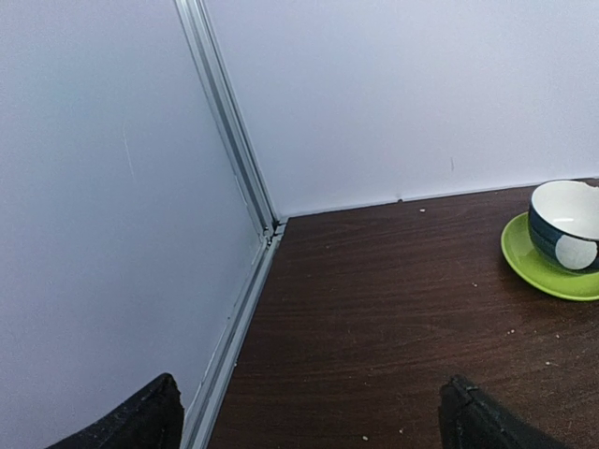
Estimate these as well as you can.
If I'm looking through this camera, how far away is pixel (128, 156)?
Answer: About 249 mm from the camera.
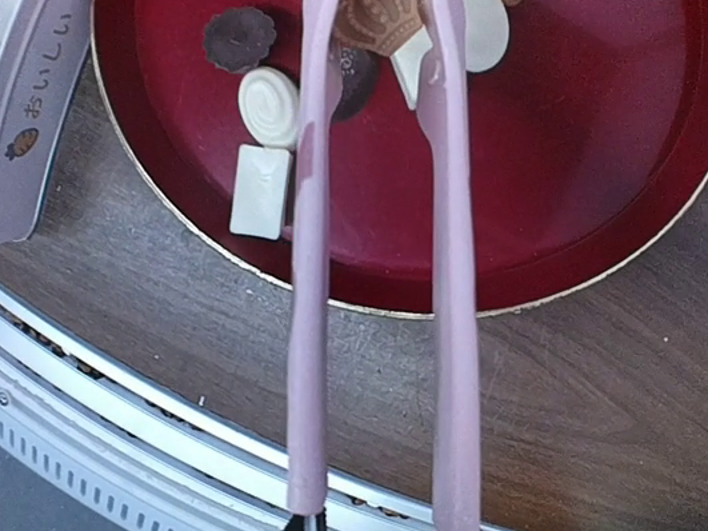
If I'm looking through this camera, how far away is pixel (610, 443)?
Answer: About 212 mm from the camera.
